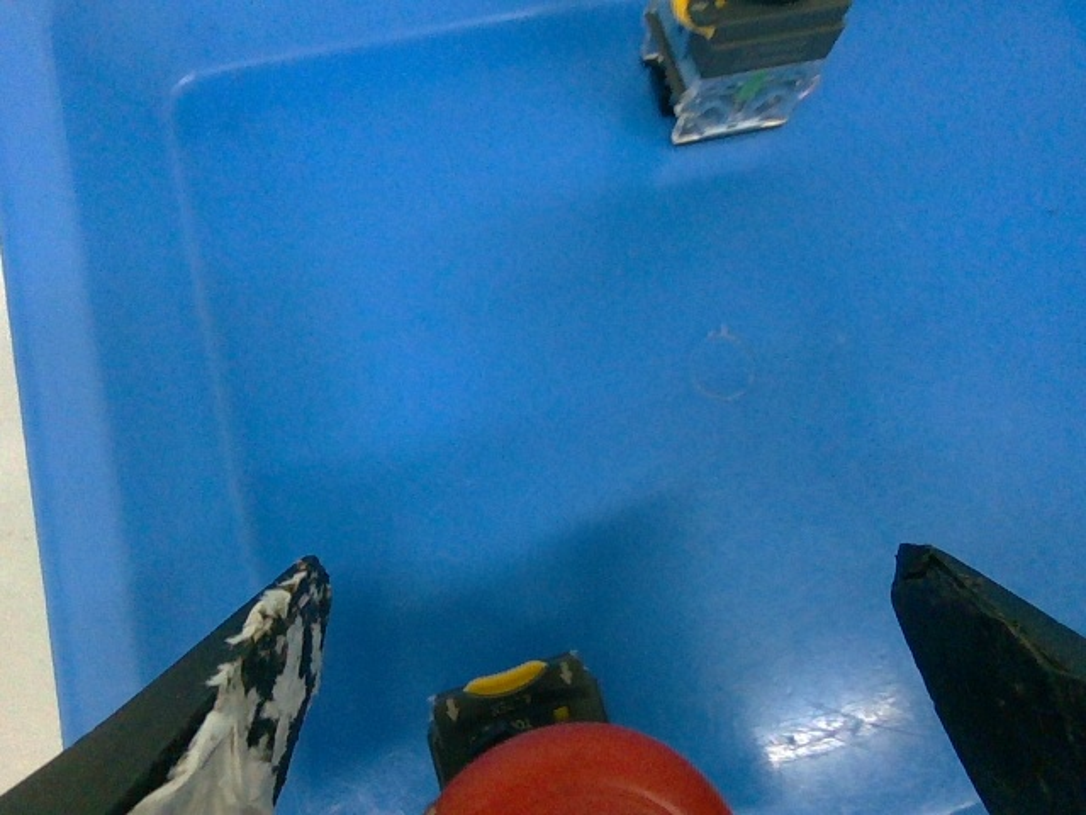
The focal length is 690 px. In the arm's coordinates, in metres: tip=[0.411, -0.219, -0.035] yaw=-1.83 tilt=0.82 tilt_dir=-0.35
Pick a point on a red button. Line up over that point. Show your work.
Red button: at (587, 778)
Spot straight below the gripper: (578, 599)
Error right in the image: about -0.008 m
Error up in the image: about -0.021 m
Image right, in the arm's axes = (cos(yaw), sin(yaw)) = (cos(-1.83), sin(-1.83)) = (-0.256, -0.967)
Image up, in the arm's axes = (-sin(yaw), cos(yaw)) = (0.967, -0.256)
Move = error right * image right + error up * image up = -0.008 * (-0.256, -0.967) + (-0.021) * (0.967, -0.256) = (-0.018, 0.013) m
Goal = tip + move = (0.411, -0.219) + (-0.018, 0.013) = (0.393, -0.206) m
Distance to move = sqrt((-0.018)^2 + 0.013^2) = 0.022 m
Lined up to begin with (within 0.02 m)? 0.022 >= 0.02, so no
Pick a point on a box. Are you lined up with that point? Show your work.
Box: at (423, 338)
Spot straight below the gripper: (578, 599)
Error right in the image: about -0.034 m
Error up in the image: about 0.057 m
Image right, in the arm's axes = (cos(yaw), sin(yaw)) = (cos(-1.83), sin(-1.83)) = (-0.256, -0.967)
Image up, in the arm's axes = (-sin(yaw), cos(yaw)) = (0.967, -0.256)
Move = error right * image right + error up * image up = -0.034 * (-0.256, -0.967) + 0.057 * (0.967, -0.256) = (0.064, 0.018) m
Goal = tip + move = (0.411, -0.219) + (0.064, 0.018) = (0.475, -0.201) m
Distance to move = sqrt(0.064^2 + 0.018^2) = 0.066 m
Lined up (within 0.02 m)? 0.066 >= 0.02, so no
